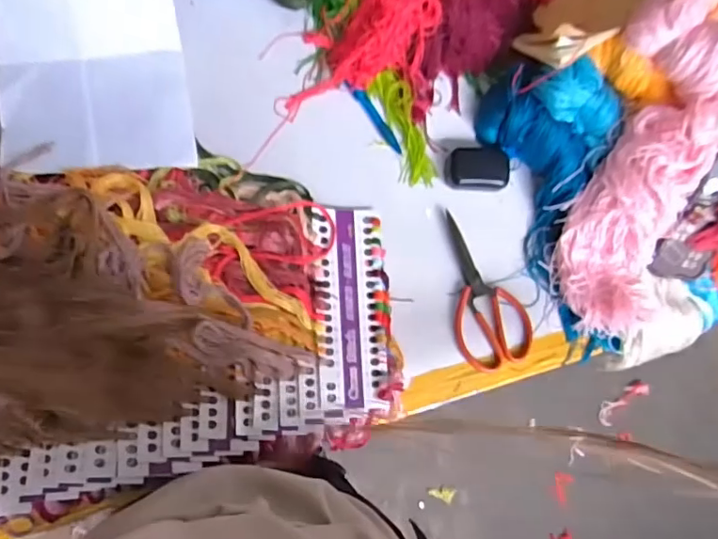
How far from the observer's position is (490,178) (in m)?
0.727

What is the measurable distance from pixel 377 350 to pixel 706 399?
1.131 m

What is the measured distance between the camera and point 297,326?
0.619m

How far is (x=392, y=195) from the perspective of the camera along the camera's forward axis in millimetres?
717

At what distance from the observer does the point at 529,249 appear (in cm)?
73.5

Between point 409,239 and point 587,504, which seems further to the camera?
point 587,504

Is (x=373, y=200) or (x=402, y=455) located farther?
(x=402, y=455)

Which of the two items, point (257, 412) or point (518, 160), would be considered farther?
point (518, 160)

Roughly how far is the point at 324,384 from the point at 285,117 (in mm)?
333

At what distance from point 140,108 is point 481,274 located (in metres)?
0.461

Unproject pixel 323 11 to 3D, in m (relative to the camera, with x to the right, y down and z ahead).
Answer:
(-0.048, -0.318, 0.718)

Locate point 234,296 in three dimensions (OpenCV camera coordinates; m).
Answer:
(-0.139, 0.032, 0.597)

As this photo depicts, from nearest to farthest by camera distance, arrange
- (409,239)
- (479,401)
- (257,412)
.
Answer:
(257,412), (409,239), (479,401)

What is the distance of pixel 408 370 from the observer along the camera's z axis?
0.669m

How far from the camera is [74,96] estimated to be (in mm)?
640

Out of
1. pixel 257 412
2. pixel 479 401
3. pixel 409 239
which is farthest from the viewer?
pixel 479 401

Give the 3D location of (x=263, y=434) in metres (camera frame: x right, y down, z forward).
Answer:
(-0.107, 0.183, 0.581)

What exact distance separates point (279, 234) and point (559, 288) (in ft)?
1.186

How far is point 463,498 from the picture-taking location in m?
1.305

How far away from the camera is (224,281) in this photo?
0.604m

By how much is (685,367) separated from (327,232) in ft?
3.830

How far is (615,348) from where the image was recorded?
0.721 m

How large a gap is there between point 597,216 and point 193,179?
489 mm
